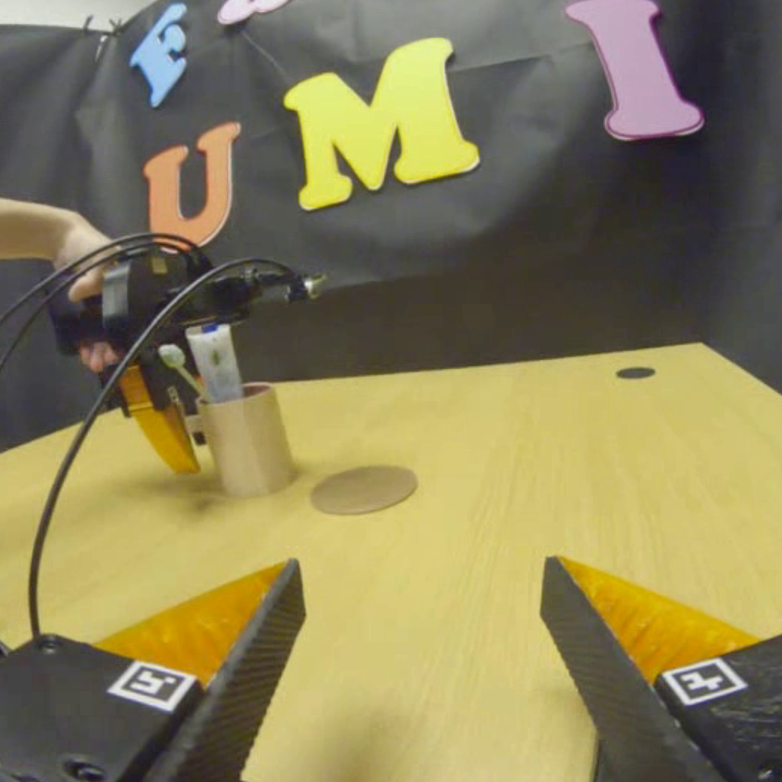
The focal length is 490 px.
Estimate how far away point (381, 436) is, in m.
0.50
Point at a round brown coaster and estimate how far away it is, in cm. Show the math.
Position in the image: (362, 489)
Edge pixels: (312, 500), (415, 479)
Size in the image = √((415 − 312)² + (500 − 479)²) = 105 px
Actual size ≈ 8.5 cm
Depth = focal length × actual size / size in the image = 490 × 8.5 / 105 = 39.7 cm
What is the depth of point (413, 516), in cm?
32.1
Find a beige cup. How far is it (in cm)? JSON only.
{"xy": [241, 425], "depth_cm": 39.4}
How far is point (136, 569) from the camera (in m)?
0.27
